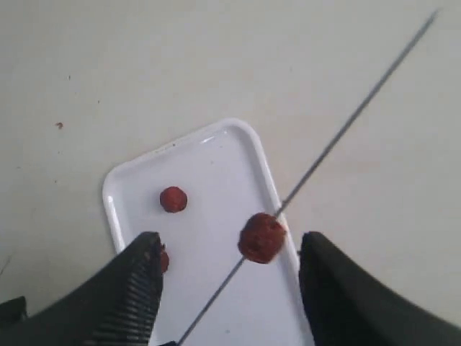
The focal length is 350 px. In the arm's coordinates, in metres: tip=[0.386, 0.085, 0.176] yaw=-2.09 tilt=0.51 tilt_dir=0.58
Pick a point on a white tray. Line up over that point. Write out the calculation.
White tray: at (217, 163)
Where the gripper would land: (332, 175)
Error right in the image ≈ -0.107 m
Error up in the image ≈ 0.001 m
Image right, in the arm's axes = (cos(yaw), sin(yaw)) = (cos(-2.09), sin(-2.09)) = (-0.496, -0.868)
Image up, in the arm's axes = (-sin(yaw), cos(yaw)) = (0.868, -0.496)
Move = error right × image right + error up × image up = -0.107 × (-0.496, -0.868) + 0.001 × (0.868, -0.496) = (0.054, 0.092) m
New position = tip + move = (0.386, 0.085) + (0.054, 0.092) = (0.440, 0.177) m
Distance to move = √(0.054² + 0.092²) = 0.107 m
Already lined up (within 0.02 m)? 0.107 ≥ 0.02, so no
